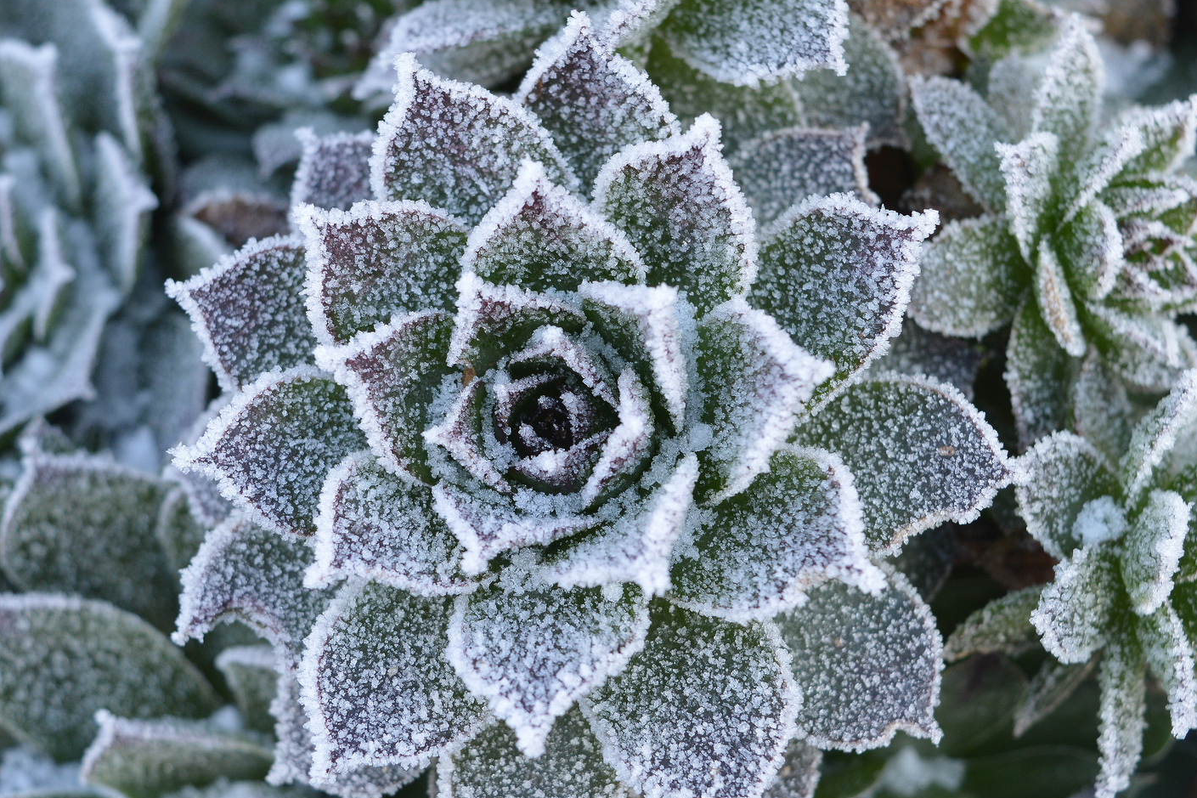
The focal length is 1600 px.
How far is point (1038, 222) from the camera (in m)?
0.174
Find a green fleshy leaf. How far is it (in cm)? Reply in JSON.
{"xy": [700, 712], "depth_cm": 15.4}
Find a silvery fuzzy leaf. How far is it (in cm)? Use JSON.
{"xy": [911, 454], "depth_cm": 15.7}
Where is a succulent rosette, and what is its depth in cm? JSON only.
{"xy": [1072, 226], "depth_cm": 17.4}
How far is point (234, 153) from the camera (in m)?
0.229
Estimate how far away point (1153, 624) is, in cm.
16.7
